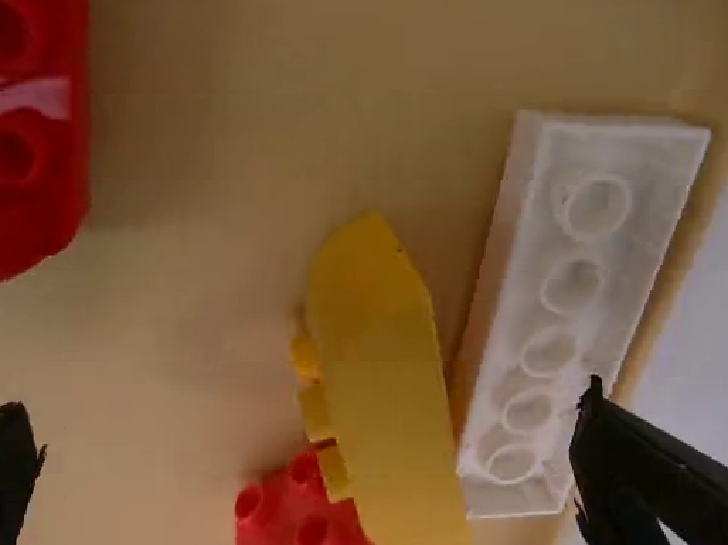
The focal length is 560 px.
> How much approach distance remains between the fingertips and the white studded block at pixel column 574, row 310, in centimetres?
2.2 centimetres
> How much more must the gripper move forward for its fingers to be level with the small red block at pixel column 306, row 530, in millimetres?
7 millimetres
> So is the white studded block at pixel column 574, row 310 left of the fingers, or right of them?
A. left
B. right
B
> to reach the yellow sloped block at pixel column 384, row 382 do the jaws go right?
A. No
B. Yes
B
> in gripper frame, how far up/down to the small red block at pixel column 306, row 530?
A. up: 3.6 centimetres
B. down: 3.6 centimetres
B
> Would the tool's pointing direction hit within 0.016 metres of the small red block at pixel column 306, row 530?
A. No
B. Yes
A
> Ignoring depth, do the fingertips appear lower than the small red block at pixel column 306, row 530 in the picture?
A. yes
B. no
B
